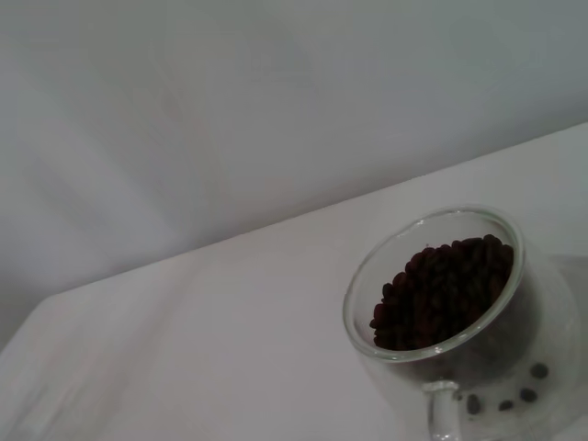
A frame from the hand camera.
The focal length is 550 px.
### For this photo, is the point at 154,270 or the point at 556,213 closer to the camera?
point at 556,213

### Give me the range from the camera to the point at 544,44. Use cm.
36.8

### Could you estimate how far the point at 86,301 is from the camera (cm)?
76.9

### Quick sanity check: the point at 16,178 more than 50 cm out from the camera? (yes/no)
Yes.

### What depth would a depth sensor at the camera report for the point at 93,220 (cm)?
68.6

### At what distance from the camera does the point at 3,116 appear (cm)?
59.0

